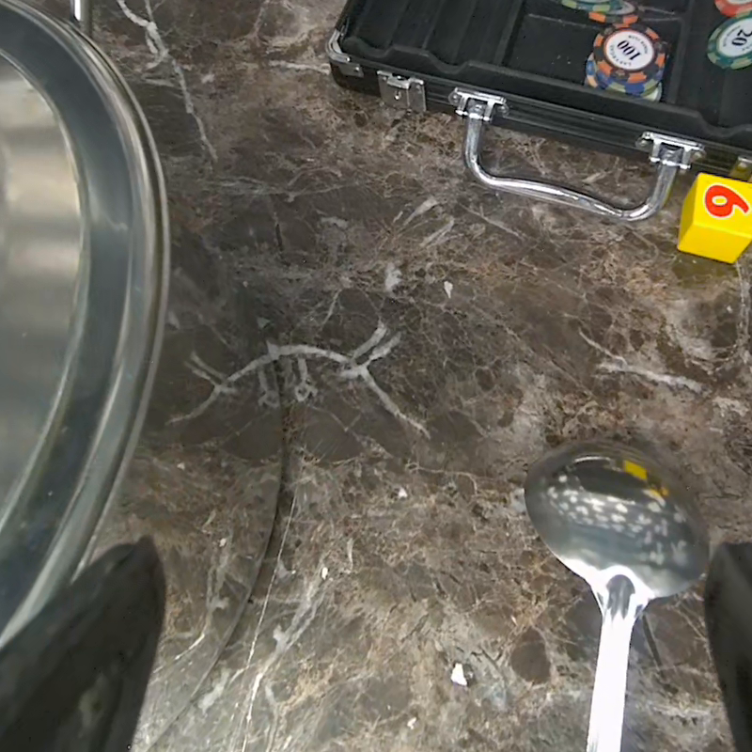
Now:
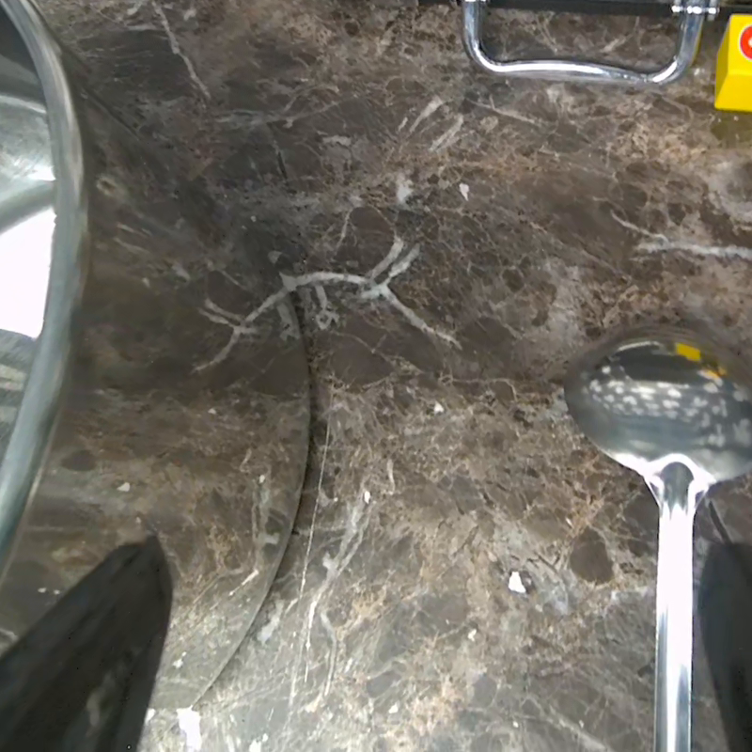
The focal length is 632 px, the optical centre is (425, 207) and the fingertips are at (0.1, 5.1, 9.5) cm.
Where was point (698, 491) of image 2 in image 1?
[638, 604]
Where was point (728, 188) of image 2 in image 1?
[683, 323]
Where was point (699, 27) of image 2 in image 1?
[671, 177]
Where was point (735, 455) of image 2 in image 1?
[672, 574]
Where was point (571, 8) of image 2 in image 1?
[561, 139]
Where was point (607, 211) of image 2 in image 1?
[575, 327]
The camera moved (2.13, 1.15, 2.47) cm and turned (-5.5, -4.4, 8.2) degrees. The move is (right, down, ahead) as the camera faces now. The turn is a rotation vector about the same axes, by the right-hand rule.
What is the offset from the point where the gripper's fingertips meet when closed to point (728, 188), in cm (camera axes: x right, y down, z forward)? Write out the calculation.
Match in image 1: (683, 323)
Lens distortion: small, but non-square pixels can throw off triangulation
Estimated depth ≈ 27.3 cm
Right of the camera = (x − centre x) × depth / focal length = (728 − 425) × 27.3 / 632 = 13.1 cm
Down from the camera = (y − centre y) × depth / focal length = (188 − 207) × 27.3 / 632 = -0.8 cm
From the fingertips = (right, down, depth) − fingertips = (13.1, -0.8, 27.3) − (0.1, 5.1, 9.5) = (13.0, -5.9, 17.8) cm
If I closed now, would that point be between the fingertips? no
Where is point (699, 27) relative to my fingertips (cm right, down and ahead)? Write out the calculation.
Match in image 1: (671, 177)
Lens distortion: small, but non-square pixels can throw off triangulation
Estimated depth ≈ 27.5 cm
Right of the camera ≈ 12.0 cm
Down from the camera ≈ -7.3 cm
From the fingertips = (right, down, depth) − fingertips = (12.0, -7.3, 27.5) − (0.1, 5.1, 9.5) = (11.9, -12.4, 18.0) cm
If I closed now, would that point be between the fingertips? no
